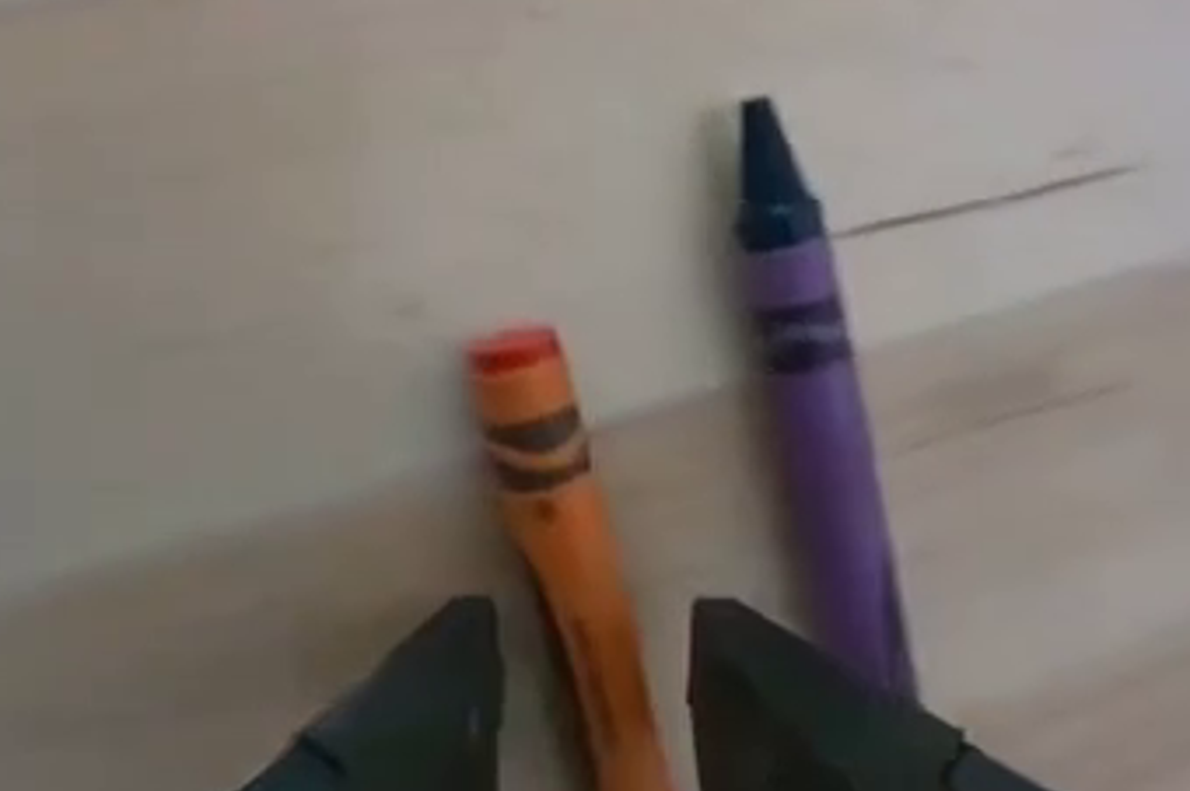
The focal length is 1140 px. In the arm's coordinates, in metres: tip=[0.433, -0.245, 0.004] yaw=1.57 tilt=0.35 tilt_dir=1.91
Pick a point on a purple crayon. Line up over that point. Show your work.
Purple crayon: at (806, 386)
Where the gripper would land: (597, 645)
Gap right in the image: about 0.021 m
Gap up in the image: about 0.025 m
Image right, in the arm's axes = (cos(yaw), sin(yaw)) = (cos(1.57), sin(1.57)) = (0.001, 1.000)
Image up, in the arm's axes = (-sin(yaw), cos(yaw)) = (-1.000, 0.001)
Move = gap right * image right + gap up * image up = 0.021 * (0.001, 1.000) + 0.025 * (-1.000, 0.001) = (-0.025, 0.021) m
Goal = tip + move = (0.433, -0.245) + (-0.025, 0.021) = (0.408, -0.224) m
Length of the move = sqrt((-0.025)^2 + 0.021^2) = 0.033 m
Lined up before the move (within 0.02 m)? 0.033 >= 0.02, so no
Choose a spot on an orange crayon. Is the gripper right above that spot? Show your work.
Orange crayon: at (554, 509)
Where the gripper would land: (597, 645)
Gap right in the image: about -0.006 m
Gap up in the image: about 0.015 m
Image right, in the arm's axes = (cos(yaw), sin(yaw)) = (cos(1.57), sin(1.57)) = (0.001, 1.000)
Image up, in the arm's axes = (-sin(yaw), cos(yaw)) = (-1.000, 0.001)
Move = gap right * image right + gap up * image up = -0.006 * (0.001, 1.000) + 0.015 * (-1.000, 0.001) = (-0.015, -0.006) m
Goal = tip + move = (0.433, -0.245) + (-0.015, -0.006) = (0.418, -0.251) m
Length of the move = sqrt((-0.015)^2 + (-0.006)^2) = 0.016 m
Lined up (within 0.02 m)? 0.016 < 0.02, so yes
